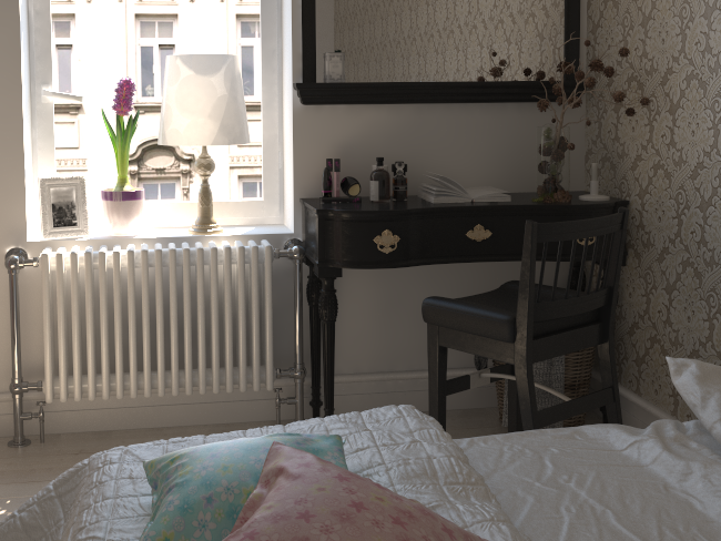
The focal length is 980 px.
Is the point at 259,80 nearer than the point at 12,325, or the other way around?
the point at 12,325

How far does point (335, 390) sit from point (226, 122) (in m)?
1.08

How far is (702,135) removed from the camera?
118 inches

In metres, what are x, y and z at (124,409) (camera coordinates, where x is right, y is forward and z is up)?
(-0.85, 3.55, -0.50)

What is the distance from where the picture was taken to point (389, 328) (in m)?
3.72

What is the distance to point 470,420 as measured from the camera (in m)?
3.70

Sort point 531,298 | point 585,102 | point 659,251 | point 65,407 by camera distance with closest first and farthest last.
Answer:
point 531,298 < point 659,251 < point 65,407 < point 585,102

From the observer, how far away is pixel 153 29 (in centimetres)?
358

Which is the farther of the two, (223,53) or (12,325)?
(223,53)

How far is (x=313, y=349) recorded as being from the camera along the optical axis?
142 inches

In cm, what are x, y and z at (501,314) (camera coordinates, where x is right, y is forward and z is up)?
(39, 278, -12)

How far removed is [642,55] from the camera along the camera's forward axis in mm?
3300

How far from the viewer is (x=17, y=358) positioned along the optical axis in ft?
11.0

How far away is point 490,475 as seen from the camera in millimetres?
1921

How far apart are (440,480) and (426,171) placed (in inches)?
78.2

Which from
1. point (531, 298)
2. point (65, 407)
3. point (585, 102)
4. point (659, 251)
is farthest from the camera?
point (585, 102)

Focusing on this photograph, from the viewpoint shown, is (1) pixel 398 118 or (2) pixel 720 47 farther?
(1) pixel 398 118

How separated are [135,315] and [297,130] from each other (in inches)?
34.5

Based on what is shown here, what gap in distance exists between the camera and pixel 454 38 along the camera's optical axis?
358cm

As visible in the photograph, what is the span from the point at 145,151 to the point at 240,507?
2.41 metres

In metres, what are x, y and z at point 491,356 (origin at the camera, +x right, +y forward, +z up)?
(0.37, 2.84, -0.24)

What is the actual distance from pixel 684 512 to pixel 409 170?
2.06 m

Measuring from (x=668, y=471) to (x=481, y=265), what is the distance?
1.89 meters
